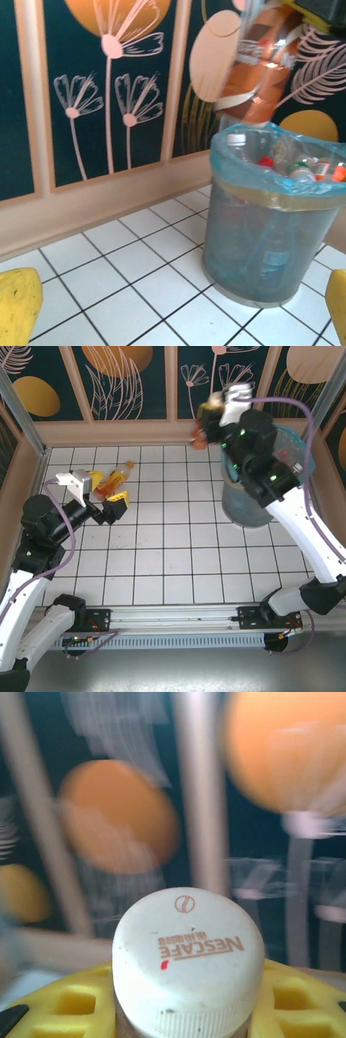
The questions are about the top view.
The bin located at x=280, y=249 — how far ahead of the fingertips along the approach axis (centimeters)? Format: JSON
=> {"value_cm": 31.3}
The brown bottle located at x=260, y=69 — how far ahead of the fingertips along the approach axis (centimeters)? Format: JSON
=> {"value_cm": 22.1}
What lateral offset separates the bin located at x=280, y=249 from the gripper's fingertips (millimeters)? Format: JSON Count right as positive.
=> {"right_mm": 166}
